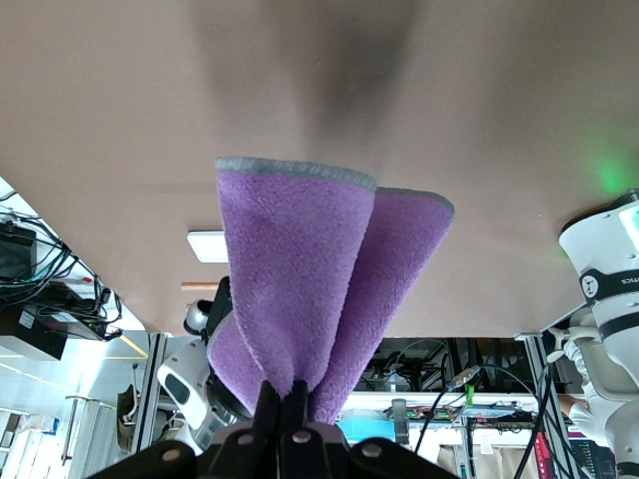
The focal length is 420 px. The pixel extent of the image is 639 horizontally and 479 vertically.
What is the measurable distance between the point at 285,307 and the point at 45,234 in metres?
0.921

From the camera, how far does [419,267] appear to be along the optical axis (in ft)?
0.617

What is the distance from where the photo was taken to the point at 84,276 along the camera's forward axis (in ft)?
3.332

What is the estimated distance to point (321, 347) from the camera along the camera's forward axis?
0.520 feet

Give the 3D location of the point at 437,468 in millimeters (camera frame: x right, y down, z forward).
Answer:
(28, 55, 101)

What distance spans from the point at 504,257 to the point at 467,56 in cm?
52.6

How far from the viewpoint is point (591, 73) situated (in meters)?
0.494

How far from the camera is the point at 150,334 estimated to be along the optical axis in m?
1.326

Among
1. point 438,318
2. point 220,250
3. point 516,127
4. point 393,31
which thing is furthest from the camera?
point 438,318

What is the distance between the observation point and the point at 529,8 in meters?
0.427

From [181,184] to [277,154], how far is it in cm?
17.0

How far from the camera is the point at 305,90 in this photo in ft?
1.678

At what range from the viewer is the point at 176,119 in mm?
549

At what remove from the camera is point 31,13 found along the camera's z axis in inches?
16.73

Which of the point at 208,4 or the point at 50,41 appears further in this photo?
the point at 50,41

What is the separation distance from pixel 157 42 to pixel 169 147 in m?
0.166

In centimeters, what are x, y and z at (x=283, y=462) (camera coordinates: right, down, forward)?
(-0.9, 5.5, 10.3)

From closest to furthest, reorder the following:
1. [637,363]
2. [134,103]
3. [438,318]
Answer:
1. [134,103]
2. [637,363]
3. [438,318]

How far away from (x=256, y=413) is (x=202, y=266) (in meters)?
0.813

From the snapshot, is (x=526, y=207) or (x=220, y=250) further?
(x=220, y=250)

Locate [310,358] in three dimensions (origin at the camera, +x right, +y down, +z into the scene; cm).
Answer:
(-0.4, 4.4, 15.7)

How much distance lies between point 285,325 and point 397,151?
489 millimetres

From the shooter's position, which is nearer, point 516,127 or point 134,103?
point 134,103
